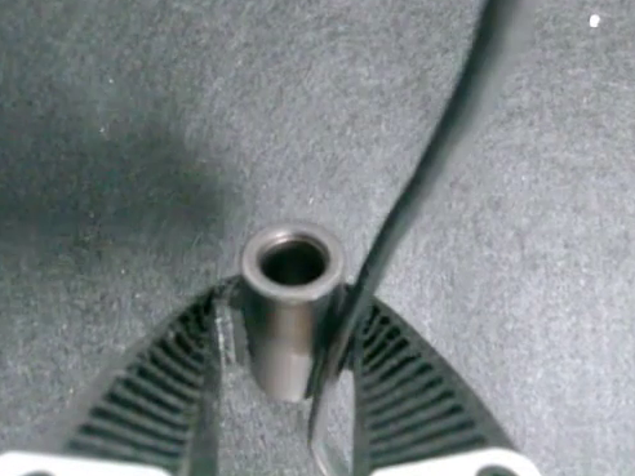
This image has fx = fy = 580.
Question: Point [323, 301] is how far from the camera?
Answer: 10.8 cm

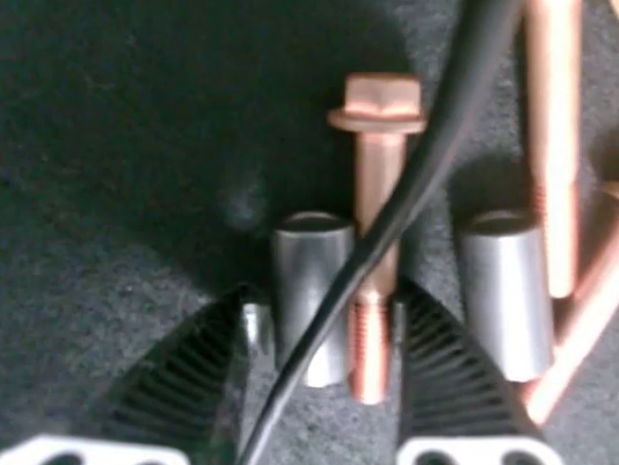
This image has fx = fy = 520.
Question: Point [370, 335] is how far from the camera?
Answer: 12.0 cm

